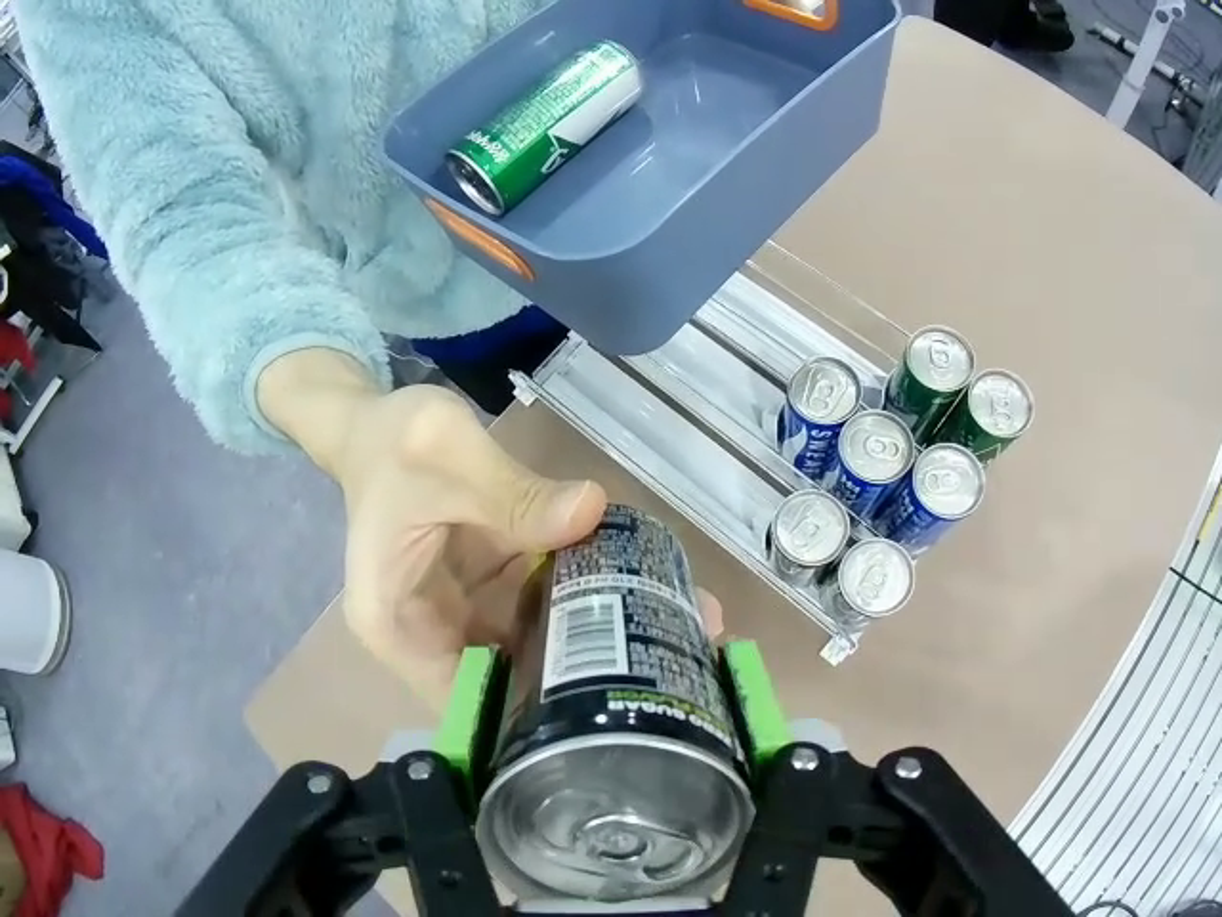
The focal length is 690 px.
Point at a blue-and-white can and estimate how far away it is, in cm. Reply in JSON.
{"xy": [825, 390], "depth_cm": 45.7}
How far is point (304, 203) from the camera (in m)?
0.47
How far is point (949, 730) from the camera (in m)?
0.49
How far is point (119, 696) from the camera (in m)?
1.56
